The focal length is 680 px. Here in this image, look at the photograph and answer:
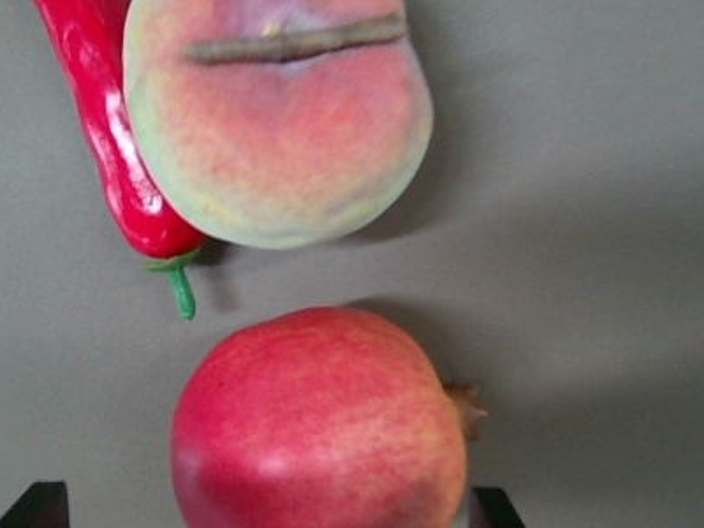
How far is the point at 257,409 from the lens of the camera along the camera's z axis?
0.520 ft

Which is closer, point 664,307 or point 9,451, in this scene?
point 664,307

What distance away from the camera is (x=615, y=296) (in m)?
0.21

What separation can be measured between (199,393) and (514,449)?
0.351 ft

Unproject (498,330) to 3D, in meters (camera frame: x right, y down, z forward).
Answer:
(0.046, 0.021, 0.215)

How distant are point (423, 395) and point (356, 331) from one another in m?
0.02

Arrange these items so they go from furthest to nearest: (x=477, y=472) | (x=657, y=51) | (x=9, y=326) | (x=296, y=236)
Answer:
(x=9, y=326)
(x=477, y=472)
(x=657, y=51)
(x=296, y=236)

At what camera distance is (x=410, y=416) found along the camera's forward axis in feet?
0.54

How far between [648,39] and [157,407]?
19.6 cm

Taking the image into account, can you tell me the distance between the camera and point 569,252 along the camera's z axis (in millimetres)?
208

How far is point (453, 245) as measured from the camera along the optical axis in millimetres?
213

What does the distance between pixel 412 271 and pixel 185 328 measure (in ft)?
0.26

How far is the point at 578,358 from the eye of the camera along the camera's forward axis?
0.21 metres

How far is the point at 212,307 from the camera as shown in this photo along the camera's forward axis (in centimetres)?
22.9

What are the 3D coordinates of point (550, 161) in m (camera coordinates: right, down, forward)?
(0.059, -0.031, 0.205)

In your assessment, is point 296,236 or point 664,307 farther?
point 664,307

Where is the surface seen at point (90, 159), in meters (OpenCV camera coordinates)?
(-0.090, -0.036, 0.229)

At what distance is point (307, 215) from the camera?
0.514 ft

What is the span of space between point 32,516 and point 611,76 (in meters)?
0.18

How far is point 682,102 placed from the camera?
19.6 cm

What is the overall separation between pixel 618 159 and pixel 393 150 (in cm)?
8.3

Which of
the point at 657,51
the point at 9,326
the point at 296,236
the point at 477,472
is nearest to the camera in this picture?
the point at 296,236

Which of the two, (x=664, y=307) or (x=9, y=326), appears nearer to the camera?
(x=664, y=307)
